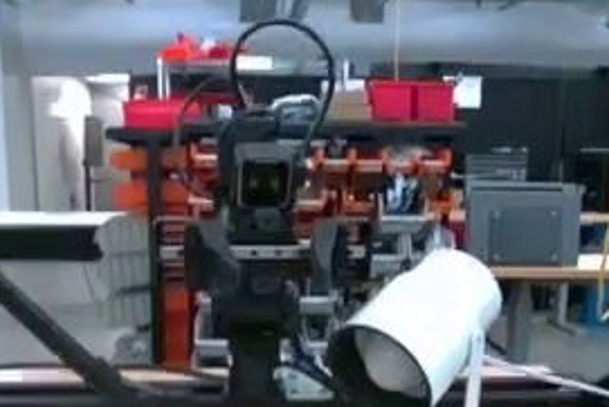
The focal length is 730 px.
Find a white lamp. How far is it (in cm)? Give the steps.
Position in the image: (405, 345)
Edges: (338, 332), (482, 366)
Size in the image = √((482 - 338)² + (366 - 332)²) = 148 px
True size ≈ 12.4 cm
Depth = focal length × true size / size in the image = 730 × 12.4 / 148 = 61.2 cm
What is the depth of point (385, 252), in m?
2.160
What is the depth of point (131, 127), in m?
2.419
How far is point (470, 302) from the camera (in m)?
0.614
